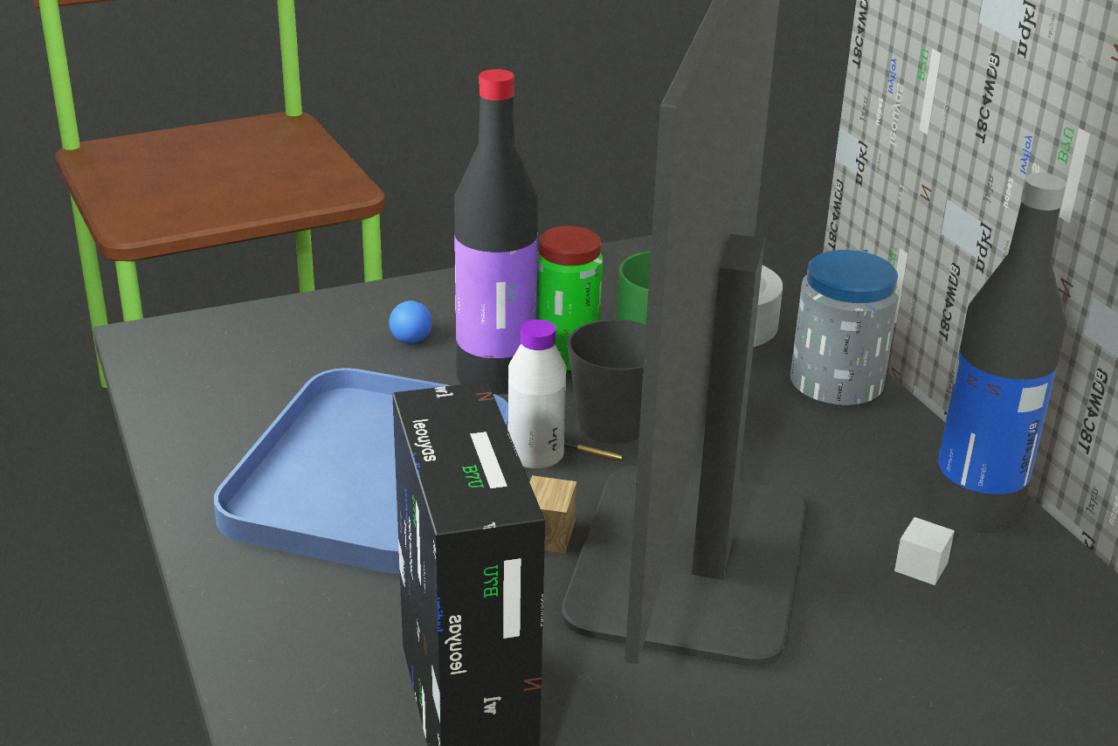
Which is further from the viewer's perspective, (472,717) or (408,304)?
(408,304)

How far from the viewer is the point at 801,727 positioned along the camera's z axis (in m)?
1.023

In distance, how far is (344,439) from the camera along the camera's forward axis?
4.291ft

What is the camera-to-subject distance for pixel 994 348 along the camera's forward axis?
1135 millimetres

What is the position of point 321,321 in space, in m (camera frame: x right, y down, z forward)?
(-0.242, -0.053, 1.497)

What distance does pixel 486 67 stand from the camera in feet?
13.526

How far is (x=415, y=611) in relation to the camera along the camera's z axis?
979mm

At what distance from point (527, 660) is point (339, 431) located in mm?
467

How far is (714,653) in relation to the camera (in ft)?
3.524

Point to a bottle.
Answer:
(494, 243)

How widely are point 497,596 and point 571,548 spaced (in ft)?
1.045

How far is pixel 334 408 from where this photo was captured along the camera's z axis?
1351mm

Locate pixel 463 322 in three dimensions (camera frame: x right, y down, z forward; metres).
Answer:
(-0.089, -0.047, 1.360)

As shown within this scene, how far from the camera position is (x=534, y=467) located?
4.207ft

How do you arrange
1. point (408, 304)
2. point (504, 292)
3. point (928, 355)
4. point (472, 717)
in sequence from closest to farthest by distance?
1. point (472, 717)
2. point (504, 292)
3. point (408, 304)
4. point (928, 355)

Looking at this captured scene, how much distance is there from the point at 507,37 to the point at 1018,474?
3.382 m

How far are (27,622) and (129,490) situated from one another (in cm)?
33.0

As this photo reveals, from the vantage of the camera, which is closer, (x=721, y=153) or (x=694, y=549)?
(x=721, y=153)
